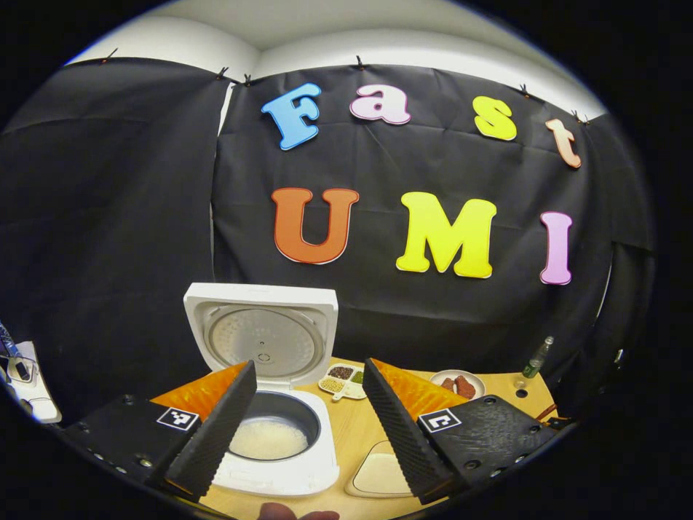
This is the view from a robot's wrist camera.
What distance is pixel (x=228, y=157) from the camera at? Tell me briefly. Somewhere near 29.0 inches.
How far from pixel (x=228, y=157) is the open cooker at (x=276, y=435)? Tell me briefly. They're about 39.3 inches apart.
Which one's further back, pixel (x=161, y=347) or the open cooker at (x=276, y=435)? Tell me briefly. Pixel (x=161, y=347), by depth.
What distance separates pixel (x=472, y=313) from the camera? Tell me briefly. Pixel (x=472, y=313) sits about 27.0 inches away.
Guess how far pixel (x=385, y=138) is from the lens. Tell me briefly. It's about 26.4 inches away.
What is the distance between pixel (x=161, y=347) and pixel (x=482, y=319), measured point to point? Tell me briefly. Somewhere around 45.5 inches.
I'd like the distance from the camera to pixel (x=482, y=319). Tell me briefly. It's 26.7 inches away.
How far off is pixel (x=283, y=246) from whoever took this picture? Tell me briefly. The depth is 30.8 inches.
